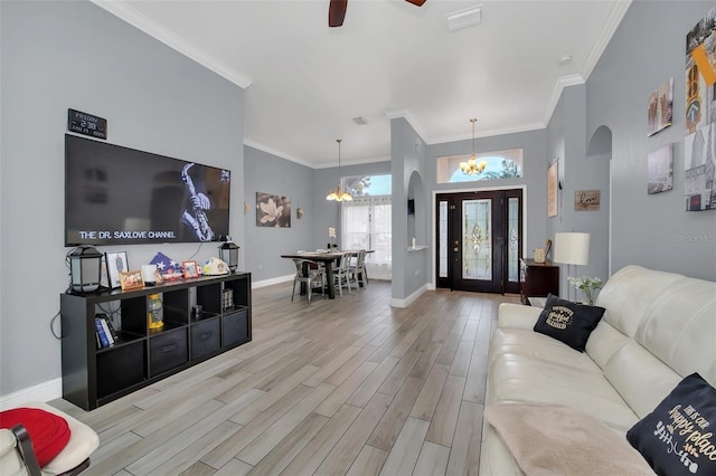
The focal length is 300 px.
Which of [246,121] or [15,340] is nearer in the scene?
[15,340]

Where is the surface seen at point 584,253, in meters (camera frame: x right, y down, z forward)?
(2.14, 0.14, 2.80)

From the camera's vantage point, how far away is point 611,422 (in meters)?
1.25

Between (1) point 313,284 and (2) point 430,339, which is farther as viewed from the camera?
(1) point 313,284

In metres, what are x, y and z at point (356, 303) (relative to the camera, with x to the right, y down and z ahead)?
(-0.03, 1.17, 5.30)

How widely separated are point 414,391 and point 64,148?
3.31 m

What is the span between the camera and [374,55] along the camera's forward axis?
11.0 ft

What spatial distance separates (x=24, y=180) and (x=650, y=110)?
446 centimetres

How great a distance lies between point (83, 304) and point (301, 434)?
1.78 m

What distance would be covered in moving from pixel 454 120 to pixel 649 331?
468cm

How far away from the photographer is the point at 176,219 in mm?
2982

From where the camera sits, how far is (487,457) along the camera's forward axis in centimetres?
111

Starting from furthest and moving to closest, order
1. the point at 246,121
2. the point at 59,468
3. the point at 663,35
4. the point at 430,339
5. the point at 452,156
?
the point at 452,156 > the point at 246,121 > the point at 430,339 > the point at 663,35 > the point at 59,468

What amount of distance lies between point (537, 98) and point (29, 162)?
5.83 m

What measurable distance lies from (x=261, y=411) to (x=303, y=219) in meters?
6.60

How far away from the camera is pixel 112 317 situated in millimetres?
2586

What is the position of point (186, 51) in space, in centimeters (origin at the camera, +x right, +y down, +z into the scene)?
(-181, -197, 313)

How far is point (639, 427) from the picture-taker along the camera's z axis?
107cm

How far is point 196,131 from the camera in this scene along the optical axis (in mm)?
3230

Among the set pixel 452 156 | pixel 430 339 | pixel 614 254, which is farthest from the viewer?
pixel 452 156

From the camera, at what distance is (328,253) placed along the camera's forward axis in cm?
622

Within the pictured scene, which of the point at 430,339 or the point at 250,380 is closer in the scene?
the point at 250,380

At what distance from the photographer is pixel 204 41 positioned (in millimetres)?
3107
